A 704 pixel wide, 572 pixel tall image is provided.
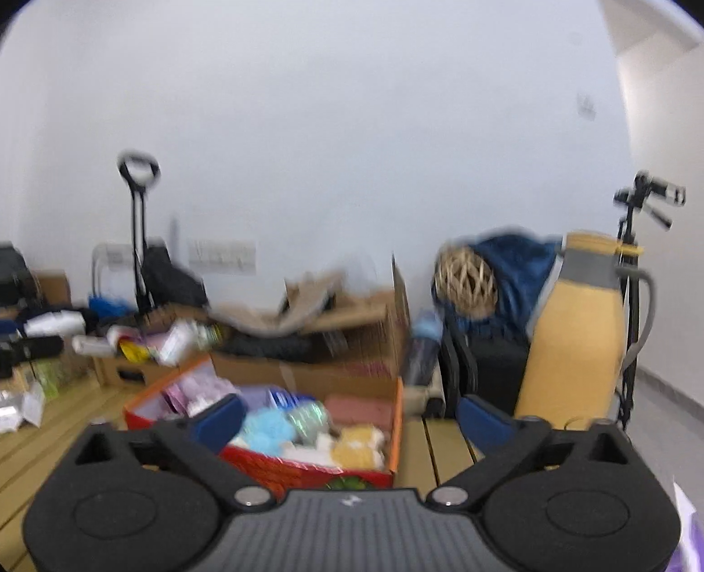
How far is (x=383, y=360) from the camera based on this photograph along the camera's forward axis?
0.656 metres

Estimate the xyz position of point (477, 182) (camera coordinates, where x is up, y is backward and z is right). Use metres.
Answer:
(0.334, -0.976, 0.392)

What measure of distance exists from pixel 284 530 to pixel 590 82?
1.509 meters

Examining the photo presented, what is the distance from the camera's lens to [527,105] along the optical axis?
3.021ft

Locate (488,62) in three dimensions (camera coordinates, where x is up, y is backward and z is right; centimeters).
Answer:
(78.8, -90.8, 46.2)

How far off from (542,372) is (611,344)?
0.098 metres

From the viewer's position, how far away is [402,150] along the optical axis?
0.981 meters

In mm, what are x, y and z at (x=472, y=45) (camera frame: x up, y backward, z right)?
(854, -902, 412)

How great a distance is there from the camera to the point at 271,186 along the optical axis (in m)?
1.025

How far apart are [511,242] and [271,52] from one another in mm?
1008

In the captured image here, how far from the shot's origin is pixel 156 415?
1.200 feet

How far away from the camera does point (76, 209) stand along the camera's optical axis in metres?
1.069

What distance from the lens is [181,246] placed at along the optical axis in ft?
3.523

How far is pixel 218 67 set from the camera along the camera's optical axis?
3.174ft

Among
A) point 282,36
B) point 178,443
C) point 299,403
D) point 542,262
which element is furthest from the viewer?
point 282,36

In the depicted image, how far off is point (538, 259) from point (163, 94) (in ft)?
4.608

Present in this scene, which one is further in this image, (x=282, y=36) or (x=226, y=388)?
(x=282, y=36)

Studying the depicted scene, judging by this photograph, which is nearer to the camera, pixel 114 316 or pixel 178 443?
pixel 178 443

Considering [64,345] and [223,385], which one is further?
[64,345]

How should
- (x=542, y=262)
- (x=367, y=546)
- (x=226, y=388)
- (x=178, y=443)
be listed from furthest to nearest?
(x=542, y=262)
(x=226, y=388)
(x=178, y=443)
(x=367, y=546)

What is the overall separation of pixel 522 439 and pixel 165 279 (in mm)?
969

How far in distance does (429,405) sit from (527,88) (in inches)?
43.05

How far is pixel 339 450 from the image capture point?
32.6cm
